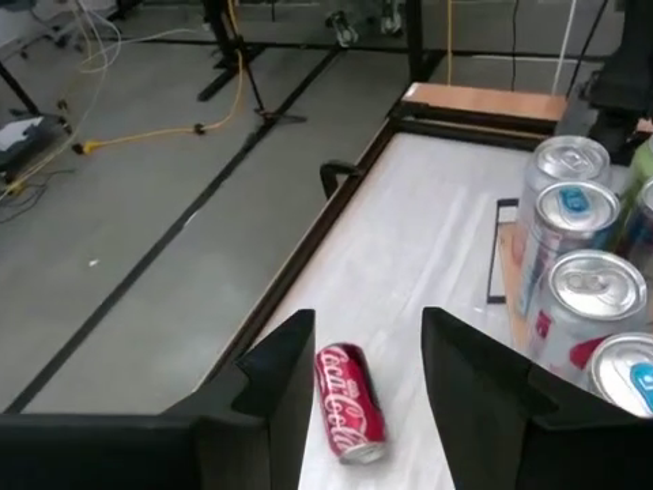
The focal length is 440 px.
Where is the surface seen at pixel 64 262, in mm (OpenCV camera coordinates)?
(-1282, 83, 2130)

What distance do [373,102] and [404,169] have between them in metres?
1.809

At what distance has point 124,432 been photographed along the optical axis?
0.035m

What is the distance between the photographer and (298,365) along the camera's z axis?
3.11 inches

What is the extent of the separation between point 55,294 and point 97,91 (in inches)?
77.74

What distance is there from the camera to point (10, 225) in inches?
95.42

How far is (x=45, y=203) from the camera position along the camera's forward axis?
2491 mm

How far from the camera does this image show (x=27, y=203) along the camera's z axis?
99.42 inches

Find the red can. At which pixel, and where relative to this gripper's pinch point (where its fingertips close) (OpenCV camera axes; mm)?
(350, 403), offset (16, 147, 354)

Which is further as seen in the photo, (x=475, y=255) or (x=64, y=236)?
(x=64, y=236)

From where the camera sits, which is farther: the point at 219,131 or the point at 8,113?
the point at 8,113

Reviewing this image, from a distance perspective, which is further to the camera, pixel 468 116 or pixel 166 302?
pixel 166 302

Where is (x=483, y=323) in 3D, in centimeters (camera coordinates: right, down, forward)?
(20.1, 10.0, 56.4)

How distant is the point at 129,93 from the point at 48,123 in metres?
0.587

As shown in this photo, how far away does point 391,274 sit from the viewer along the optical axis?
2.110ft

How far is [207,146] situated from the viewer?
2.530 meters

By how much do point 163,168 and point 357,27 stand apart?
161.6 centimetres

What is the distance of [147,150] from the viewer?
2.628 metres
